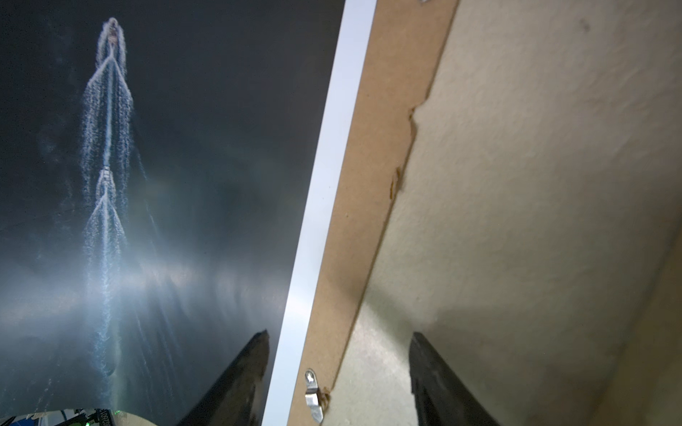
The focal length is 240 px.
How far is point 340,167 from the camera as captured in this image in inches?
4.94

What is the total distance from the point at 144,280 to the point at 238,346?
0.088 meters

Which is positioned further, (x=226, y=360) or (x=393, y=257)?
(x=226, y=360)

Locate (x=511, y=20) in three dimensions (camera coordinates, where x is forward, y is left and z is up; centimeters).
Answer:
(9.0, -6.3, 6.6)

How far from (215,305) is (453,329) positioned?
0.487 ft

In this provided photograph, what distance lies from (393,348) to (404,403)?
0.069 ft

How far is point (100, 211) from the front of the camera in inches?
6.74

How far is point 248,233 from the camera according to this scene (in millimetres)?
150

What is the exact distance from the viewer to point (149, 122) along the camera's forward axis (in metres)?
0.158

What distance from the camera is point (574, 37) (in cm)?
8.0

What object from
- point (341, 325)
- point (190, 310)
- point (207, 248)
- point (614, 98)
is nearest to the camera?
point (614, 98)

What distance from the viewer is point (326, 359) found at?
12.8 cm

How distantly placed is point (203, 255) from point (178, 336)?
79 millimetres

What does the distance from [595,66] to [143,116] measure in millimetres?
226

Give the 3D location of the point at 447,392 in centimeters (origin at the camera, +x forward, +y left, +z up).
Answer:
(6.6, -2.9, -4.5)

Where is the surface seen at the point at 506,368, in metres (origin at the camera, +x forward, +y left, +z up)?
(0.087, -0.058, -0.051)

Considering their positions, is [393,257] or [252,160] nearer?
[393,257]

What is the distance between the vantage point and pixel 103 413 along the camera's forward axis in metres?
0.294

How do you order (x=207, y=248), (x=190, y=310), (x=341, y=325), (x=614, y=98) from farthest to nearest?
(x=190, y=310)
(x=207, y=248)
(x=341, y=325)
(x=614, y=98)

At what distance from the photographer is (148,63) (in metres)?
0.152

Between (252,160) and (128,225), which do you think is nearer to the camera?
(252,160)

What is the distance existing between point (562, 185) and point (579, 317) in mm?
39

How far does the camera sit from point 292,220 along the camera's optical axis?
13.8 centimetres
